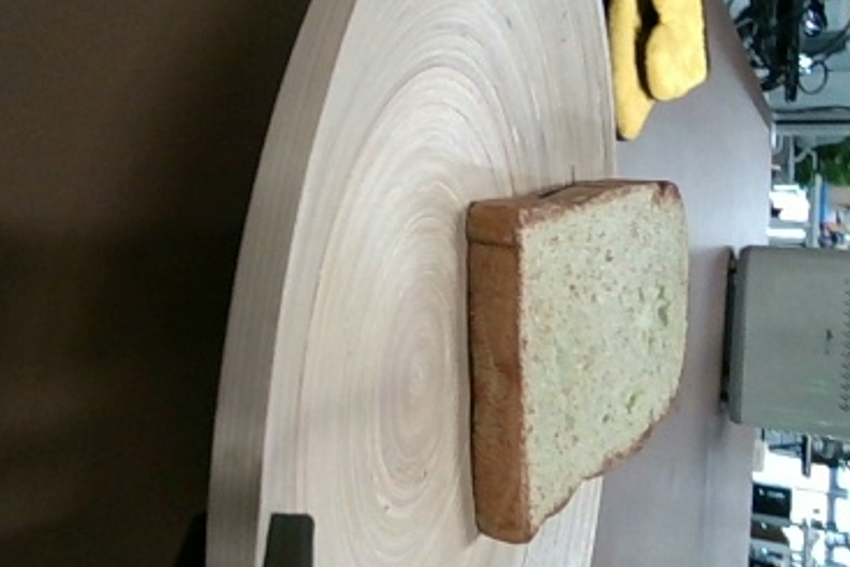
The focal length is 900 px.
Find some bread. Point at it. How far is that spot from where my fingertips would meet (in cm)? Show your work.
Where the fingertips would meet: pixel (249, 566), depth ≈ 16.4 cm
Bread: pixel (580, 269), depth ≈ 30.6 cm
Ahead = object depth - fingertip depth = 30.6 - 16.4 = 14.2 cm
Right of the fingertips ≈ 10.4 cm
Down from the fingertips ≈ -4.8 cm
Distance = √(ahead² + right² + down²) = √(14.2² + 10.4² + (-4.8)²) = 18.2 cm
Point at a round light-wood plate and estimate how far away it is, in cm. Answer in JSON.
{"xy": [445, 84], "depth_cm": 24.5}
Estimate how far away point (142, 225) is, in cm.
19.3
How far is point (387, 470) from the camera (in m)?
0.243
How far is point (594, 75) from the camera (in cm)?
32.4
